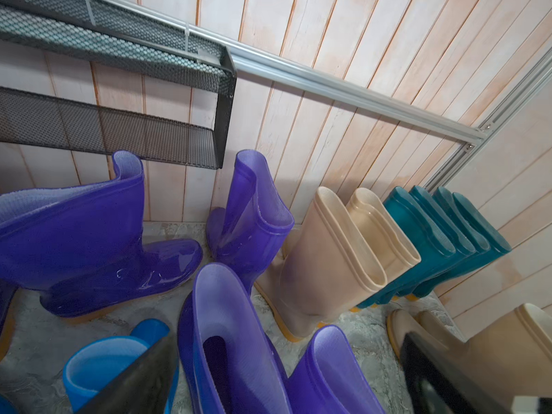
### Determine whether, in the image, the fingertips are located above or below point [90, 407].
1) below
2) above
2) above

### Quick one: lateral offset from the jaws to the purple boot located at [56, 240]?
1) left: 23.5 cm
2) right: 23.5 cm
1) left: 23.5 cm

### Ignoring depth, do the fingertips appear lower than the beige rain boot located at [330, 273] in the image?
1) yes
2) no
1) yes

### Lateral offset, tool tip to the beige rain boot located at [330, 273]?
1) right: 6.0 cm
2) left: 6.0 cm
1) right: 6.0 cm

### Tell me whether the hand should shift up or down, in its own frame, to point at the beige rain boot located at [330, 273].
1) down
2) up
1) down

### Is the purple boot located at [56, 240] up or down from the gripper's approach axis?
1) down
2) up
1) down

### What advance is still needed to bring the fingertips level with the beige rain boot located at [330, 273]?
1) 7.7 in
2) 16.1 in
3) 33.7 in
1) 7.7 in

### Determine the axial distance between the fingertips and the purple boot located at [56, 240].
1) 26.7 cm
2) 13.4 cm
2) 13.4 cm

